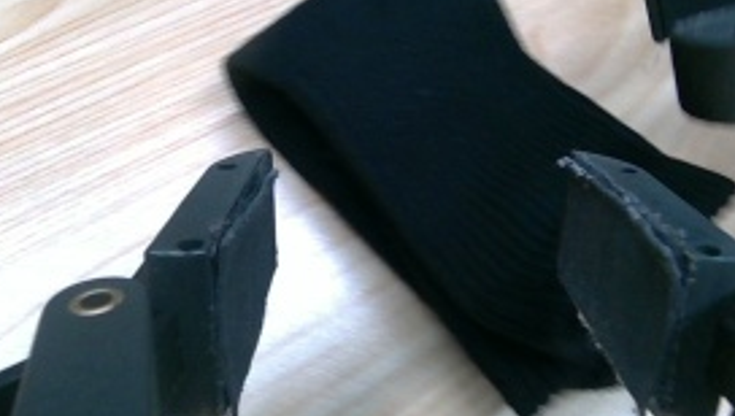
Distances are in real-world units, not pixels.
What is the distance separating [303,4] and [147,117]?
6.4 cm

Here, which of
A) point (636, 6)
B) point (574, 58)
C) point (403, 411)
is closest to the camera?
point (403, 411)

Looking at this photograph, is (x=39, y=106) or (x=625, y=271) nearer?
(x=625, y=271)

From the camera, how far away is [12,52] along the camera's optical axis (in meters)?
0.171

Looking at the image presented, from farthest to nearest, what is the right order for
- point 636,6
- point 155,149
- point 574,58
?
point 636,6
point 574,58
point 155,149

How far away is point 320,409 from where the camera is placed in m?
0.133

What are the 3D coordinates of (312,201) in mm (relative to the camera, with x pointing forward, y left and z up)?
(160, 15, 2)

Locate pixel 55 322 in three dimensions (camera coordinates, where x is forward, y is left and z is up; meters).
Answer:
(0.064, 0.034, -0.012)

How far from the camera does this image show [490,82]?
184 millimetres

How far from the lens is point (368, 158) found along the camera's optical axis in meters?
0.161

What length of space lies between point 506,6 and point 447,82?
5.6 centimetres

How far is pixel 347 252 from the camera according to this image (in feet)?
0.505

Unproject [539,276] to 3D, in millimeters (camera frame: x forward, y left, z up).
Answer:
(143, -41, -16)

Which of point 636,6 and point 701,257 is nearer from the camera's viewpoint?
point 701,257

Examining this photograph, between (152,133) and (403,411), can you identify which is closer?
(403,411)

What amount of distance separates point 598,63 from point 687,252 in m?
0.154

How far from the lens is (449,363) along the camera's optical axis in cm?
14.3

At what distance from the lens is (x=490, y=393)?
141mm

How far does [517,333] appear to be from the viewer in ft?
0.451

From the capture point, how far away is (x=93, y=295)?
0.227 ft

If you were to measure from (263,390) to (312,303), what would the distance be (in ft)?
0.075

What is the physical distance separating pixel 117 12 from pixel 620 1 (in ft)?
0.612
